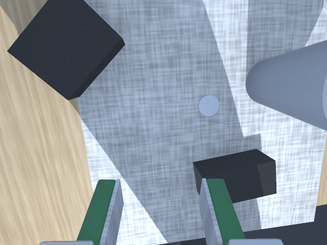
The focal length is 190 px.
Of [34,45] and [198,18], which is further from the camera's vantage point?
[198,18]

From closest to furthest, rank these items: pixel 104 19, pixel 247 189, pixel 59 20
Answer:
1. pixel 59 20
2. pixel 104 19
3. pixel 247 189

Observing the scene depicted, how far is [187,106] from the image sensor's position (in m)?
0.210

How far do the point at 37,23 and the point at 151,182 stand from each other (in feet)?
0.610

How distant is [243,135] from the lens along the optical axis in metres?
0.225

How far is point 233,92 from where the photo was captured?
212 millimetres

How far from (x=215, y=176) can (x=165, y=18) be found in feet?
0.538

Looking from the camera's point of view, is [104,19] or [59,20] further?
[104,19]

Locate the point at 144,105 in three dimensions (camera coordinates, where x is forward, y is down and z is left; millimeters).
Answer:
(204, -19, 20)

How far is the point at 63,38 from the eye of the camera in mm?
151

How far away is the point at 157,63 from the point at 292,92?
0.121 m

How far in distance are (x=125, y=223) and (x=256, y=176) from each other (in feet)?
0.531

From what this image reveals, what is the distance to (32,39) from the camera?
0.488ft

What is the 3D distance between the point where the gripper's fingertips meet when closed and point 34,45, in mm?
146

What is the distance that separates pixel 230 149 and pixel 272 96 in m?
0.085

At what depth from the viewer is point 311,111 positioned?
125mm

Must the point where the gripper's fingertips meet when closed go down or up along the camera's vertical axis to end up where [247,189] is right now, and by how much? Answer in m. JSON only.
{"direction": "down", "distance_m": 0.029}

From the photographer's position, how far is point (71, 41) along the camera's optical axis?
15.2 cm

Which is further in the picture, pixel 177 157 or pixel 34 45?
pixel 177 157

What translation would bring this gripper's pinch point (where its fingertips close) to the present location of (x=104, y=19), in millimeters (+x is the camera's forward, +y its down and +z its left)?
(65, -139, 54)

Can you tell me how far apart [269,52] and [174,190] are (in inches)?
7.45

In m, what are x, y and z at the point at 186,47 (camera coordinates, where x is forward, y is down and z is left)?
(0.196, -0.076, -0.024)

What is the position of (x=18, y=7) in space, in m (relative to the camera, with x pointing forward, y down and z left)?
(0.173, -0.104, 0.131)

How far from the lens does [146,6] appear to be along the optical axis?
0.600ft

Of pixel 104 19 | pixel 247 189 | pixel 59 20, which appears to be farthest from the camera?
pixel 247 189

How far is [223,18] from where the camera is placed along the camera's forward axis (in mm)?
193

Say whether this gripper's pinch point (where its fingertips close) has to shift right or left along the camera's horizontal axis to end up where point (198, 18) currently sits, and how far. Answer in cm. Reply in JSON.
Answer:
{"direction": "right", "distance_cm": 3.6}
